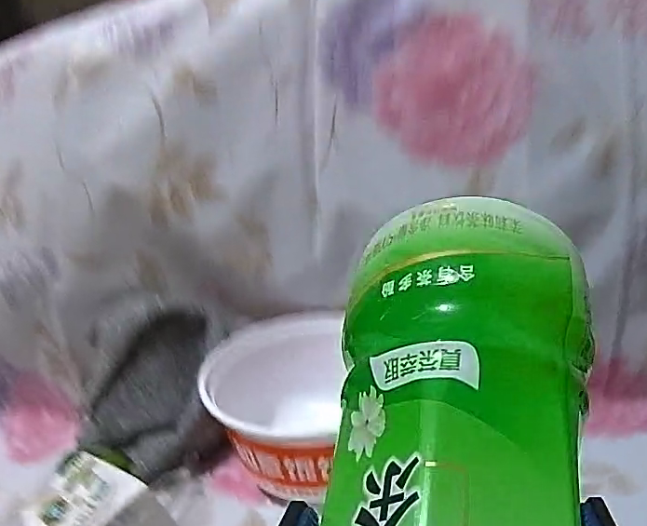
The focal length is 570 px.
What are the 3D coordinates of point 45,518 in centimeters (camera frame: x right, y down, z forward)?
(-18.1, 14.5, 30.2)

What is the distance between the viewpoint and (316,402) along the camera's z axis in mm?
408

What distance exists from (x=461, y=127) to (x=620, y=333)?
0.617 ft

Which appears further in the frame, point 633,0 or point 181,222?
point 181,222

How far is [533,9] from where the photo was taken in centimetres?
34.8

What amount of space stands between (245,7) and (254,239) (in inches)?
6.78

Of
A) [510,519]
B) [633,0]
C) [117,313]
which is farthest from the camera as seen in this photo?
[117,313]

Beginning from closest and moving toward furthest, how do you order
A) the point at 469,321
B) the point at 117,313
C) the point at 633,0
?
the point at 469,321 < the point at 633,0 < the point at 117,313

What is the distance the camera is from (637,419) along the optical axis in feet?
1.190

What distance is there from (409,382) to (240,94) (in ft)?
1.070

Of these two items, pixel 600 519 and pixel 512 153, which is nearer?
pixel 600 519

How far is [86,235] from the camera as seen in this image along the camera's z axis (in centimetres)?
42.0

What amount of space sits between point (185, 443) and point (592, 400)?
0.302 m

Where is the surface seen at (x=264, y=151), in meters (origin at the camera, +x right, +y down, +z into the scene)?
(-0.042, -0.078, 0.396)

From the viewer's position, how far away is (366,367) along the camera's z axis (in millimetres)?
123

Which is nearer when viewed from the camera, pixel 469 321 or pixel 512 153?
pixel 469 321

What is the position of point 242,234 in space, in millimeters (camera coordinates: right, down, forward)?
(-58, -22, 410)

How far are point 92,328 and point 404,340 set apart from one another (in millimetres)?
387

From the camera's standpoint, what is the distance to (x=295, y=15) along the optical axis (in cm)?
38.5

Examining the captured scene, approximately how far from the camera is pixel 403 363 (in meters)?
0.115

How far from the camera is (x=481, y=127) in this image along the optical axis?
367mm

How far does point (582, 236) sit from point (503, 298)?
0.912 feet

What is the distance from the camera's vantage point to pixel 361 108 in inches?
15.08
